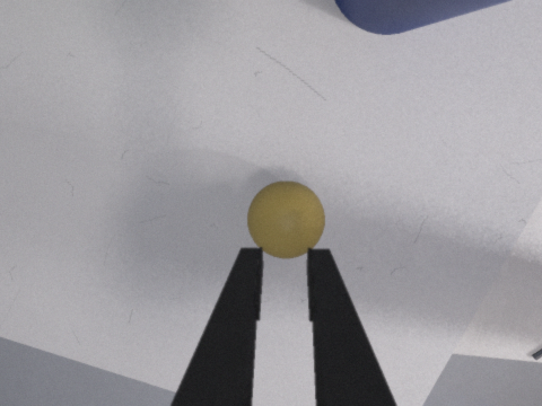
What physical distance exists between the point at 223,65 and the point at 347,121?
71mm

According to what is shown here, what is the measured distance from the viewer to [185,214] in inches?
7.93

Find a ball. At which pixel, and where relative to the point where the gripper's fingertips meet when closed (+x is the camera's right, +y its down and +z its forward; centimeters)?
[286, 219], offset (0.1, -1.3, 2.4)

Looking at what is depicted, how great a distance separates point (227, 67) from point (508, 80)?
0.143 meters

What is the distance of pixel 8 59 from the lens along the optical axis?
18.4cm

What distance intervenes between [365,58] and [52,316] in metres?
0.241

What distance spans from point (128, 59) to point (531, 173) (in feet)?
0.730

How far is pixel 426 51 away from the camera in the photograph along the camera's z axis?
174 millimetres

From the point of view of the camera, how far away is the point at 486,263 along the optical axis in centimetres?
20.1

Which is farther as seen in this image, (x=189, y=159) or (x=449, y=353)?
(x=449, y=353)

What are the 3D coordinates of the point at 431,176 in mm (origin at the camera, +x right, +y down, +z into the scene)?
(88, -15, 190)

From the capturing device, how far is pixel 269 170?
0.193 m

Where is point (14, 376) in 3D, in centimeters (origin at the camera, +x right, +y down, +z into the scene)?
(-73.6, 49.6, 100.3)

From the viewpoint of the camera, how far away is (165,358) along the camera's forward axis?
227 mm

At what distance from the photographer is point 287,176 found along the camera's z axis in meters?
0.193

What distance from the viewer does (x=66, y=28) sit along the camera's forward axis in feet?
0.587
